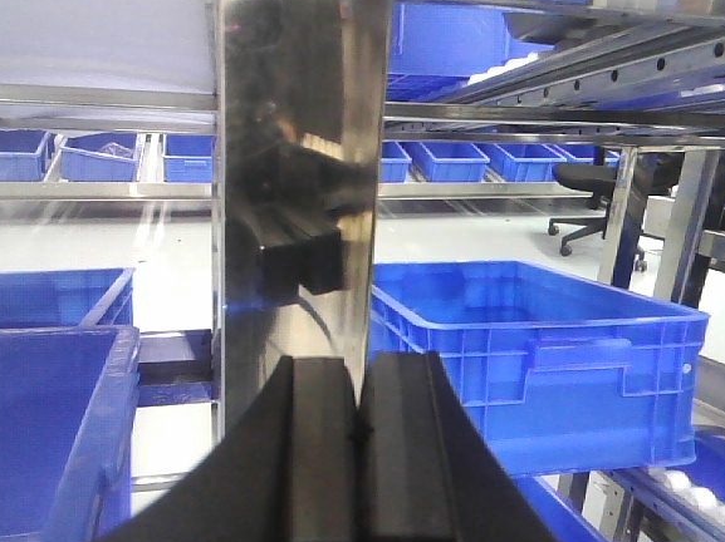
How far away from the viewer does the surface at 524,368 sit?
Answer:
24.1 inches
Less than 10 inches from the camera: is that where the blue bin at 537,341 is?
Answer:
no
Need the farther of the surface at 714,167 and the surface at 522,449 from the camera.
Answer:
the surface at 714,167
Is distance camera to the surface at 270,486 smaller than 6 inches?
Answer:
yes
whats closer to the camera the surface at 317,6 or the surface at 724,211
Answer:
the surface at 317,6
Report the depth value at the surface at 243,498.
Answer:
3.0 inches
